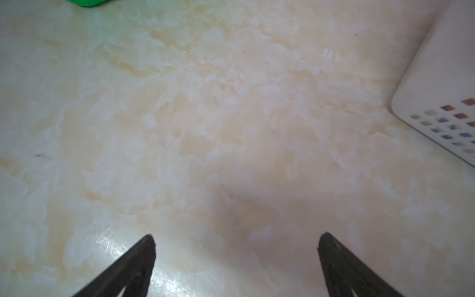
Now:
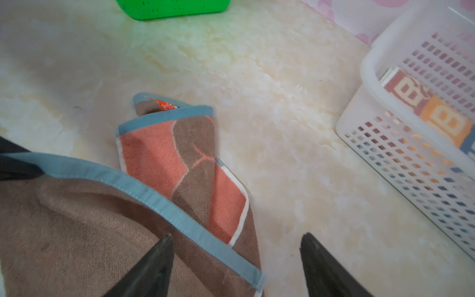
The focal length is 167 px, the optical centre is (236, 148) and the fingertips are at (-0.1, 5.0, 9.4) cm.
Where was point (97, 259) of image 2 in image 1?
out of view
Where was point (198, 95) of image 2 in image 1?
[191, 99]
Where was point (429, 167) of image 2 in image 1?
out of view
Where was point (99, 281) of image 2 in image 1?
out of view
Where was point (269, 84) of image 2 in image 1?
[284, 59]
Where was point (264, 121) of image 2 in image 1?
[286, 118]
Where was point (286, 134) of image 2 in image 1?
[320, 129]
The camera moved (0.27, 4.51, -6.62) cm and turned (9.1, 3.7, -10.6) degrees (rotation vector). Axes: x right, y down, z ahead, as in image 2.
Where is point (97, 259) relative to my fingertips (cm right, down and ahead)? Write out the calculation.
Same point in image 1: out of view, so can't triangulate
Estimated depth ≈ 13.2 cm
Right of the camera ≈ -11.1 cm
Down from the camera ≈ 8.3 cm
From the fingertips = (right, down, depth) − fingertips = (-11.1, 8.3, 13.2) − (-0.1, 5.0, 9.4) = (-11.0, 3.3, 3.8) cm
Between the fingers? no
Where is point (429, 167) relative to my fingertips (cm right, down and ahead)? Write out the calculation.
Same point in image 1: out of view, so can't triangulate
Estimated depth ≈ 17.1 cm
Right of the camera ≈ 20.0 cm
Down from the camera ≈ 1.8 cm
From the fingertips = (right, down, depth) − fingertips = (20.0, 1.8, 17.1) − (-0.1, 5.0, 9.4) = (20.1, -3.2, 7.7) cm
Between the fingers? no
